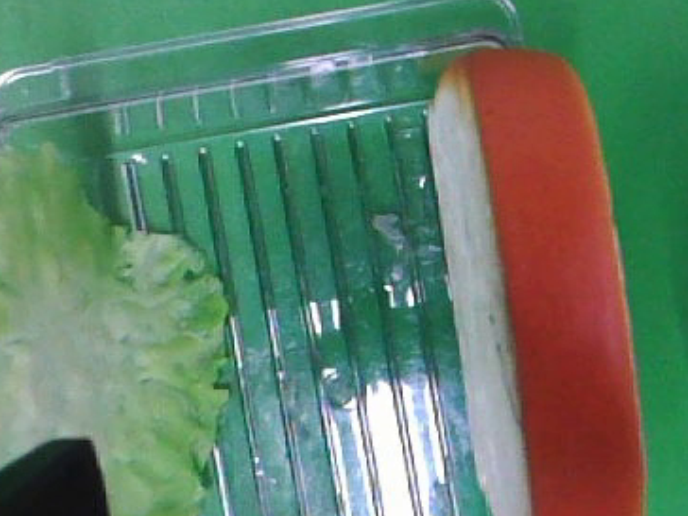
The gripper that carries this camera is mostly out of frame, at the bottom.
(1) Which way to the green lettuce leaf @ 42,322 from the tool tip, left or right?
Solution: left
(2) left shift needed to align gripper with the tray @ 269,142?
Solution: Yes.
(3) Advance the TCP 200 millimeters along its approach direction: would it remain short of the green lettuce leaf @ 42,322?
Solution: No.
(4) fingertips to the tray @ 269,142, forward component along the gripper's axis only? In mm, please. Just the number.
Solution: 167
